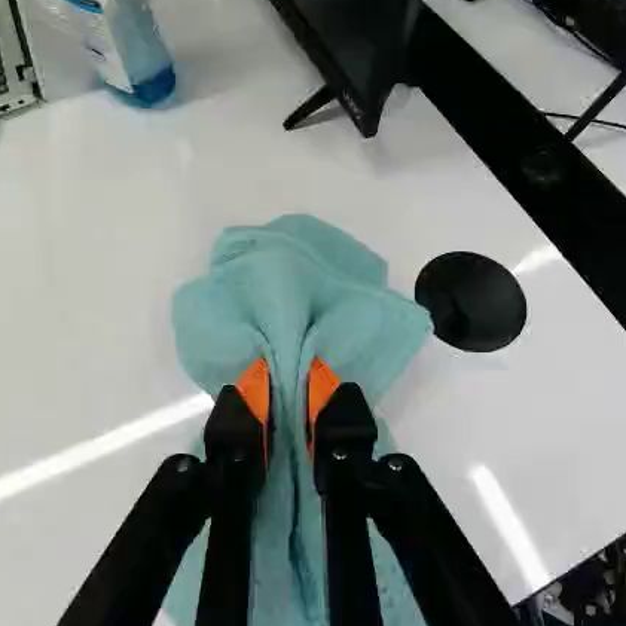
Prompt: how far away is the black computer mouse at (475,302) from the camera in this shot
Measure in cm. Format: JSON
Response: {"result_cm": 28.8}

